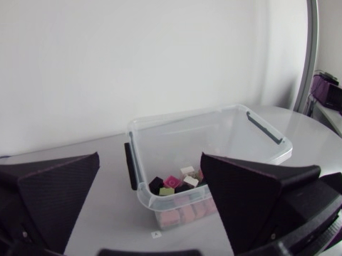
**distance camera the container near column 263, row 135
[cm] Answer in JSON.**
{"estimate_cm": 31.9}

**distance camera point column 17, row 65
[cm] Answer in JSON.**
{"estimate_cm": 28.6}

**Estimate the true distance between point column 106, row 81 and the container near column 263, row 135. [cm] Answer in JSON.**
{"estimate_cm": 45.8}

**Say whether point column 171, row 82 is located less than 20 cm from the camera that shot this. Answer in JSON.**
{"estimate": false}

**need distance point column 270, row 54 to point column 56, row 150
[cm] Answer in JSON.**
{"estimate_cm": 114.8}

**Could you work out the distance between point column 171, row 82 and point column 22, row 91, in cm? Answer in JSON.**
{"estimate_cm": 51.6}

